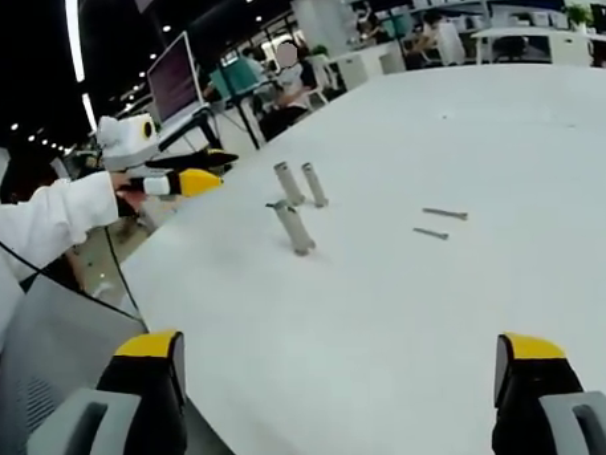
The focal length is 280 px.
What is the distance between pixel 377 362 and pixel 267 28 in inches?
250.02

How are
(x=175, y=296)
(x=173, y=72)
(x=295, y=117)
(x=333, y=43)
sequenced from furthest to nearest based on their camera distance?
(x=333, y=43) → (x=295, y=117) → (x=173, y=72) → (x=175, y=296)

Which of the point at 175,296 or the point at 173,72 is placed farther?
the point at 173,72

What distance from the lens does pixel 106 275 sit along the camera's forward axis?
2534 millimetres

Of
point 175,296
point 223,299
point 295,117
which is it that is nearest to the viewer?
point 223,299

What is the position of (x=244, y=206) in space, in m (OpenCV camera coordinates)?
(-0.102, -0.036, 0.488)

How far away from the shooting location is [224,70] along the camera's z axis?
1.704 metres

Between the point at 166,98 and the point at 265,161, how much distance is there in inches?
20.43

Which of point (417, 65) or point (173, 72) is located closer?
point (173, 72)

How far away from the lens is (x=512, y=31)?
192.5cm

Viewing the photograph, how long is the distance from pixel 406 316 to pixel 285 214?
0.152 metres

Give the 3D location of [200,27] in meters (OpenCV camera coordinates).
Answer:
(-0.756, -1.388, 1.533)

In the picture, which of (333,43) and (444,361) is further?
(333,43)

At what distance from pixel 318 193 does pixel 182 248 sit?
0.260 m

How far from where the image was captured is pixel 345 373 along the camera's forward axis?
18.4cm

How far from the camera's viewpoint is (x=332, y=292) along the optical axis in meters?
0.254

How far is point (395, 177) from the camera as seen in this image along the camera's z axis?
367 millimetres

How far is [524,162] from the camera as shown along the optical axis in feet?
0.893

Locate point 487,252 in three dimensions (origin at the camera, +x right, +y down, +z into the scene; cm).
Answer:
(16.0, 2.4, 20.9)

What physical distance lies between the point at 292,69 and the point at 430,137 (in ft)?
7.981

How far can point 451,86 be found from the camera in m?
0.623

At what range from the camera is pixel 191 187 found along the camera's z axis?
0.924ft

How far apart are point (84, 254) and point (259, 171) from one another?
466.3cm
